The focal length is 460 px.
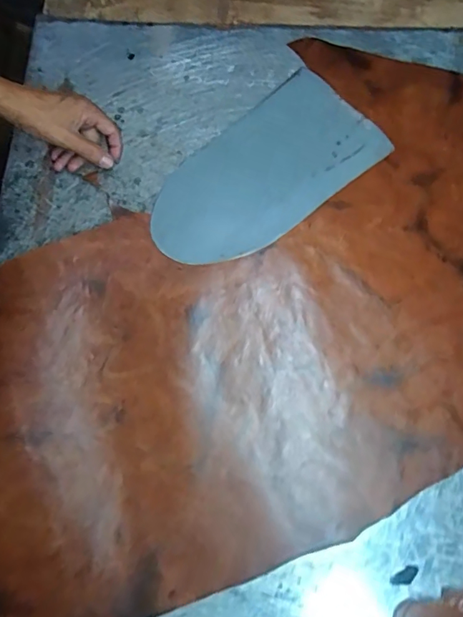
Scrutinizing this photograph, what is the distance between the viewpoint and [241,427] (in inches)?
19.66

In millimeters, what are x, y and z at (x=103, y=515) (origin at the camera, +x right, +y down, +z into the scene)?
(-116, 186, 489)

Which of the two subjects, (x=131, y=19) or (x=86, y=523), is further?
(x=131, y=19)

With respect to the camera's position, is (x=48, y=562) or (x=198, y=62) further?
(x=198, y=62)

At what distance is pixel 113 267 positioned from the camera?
1.749 feet

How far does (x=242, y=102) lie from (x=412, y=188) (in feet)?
0.818

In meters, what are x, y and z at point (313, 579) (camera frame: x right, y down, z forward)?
(0.080, 0.245, 0.478)

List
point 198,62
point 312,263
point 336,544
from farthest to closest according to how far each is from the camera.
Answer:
point 198,62 → point 312,263 → point 336,544

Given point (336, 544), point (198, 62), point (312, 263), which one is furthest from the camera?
point (198, 62)

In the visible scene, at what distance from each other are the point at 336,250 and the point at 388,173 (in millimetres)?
126

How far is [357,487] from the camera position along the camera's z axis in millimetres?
485

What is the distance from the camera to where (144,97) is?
58.2cm

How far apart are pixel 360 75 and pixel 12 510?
623 millimetres

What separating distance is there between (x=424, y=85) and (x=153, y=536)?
0.605m

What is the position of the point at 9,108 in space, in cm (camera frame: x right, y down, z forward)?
(-23.4, -21.5, 47.9)

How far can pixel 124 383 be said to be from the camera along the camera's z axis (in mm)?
515

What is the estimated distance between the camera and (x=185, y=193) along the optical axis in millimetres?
557

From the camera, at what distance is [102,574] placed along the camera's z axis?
18.98 inches

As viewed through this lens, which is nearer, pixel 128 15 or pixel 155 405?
pixel 155 405

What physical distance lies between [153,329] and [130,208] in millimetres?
150

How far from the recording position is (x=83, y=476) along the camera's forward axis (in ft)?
1.628

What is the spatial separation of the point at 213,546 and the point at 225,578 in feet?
0.093

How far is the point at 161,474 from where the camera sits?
19.48 inches
